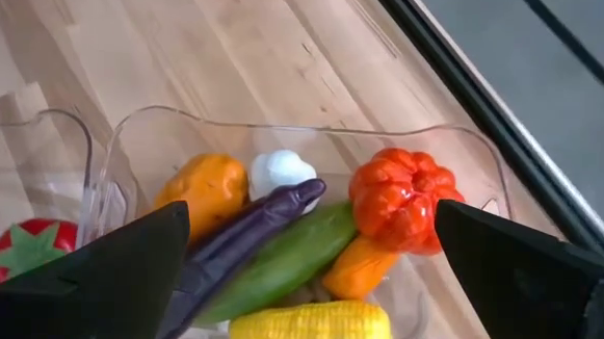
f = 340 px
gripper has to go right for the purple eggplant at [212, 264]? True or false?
false
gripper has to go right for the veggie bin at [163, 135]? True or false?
false
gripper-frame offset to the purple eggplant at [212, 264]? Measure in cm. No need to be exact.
left: 6 cm, down: 8 cm, forward: 8 cm
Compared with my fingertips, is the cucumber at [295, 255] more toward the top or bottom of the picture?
bottom
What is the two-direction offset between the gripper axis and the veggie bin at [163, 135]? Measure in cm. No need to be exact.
left: 13 cm, down: 4 cm
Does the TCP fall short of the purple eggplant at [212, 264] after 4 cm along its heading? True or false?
true
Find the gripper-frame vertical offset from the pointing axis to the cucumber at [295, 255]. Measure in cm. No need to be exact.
down: 10 cm
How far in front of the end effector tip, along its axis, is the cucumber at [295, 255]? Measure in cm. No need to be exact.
12 cm
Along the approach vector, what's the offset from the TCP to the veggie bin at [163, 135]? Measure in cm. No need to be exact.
21 cm
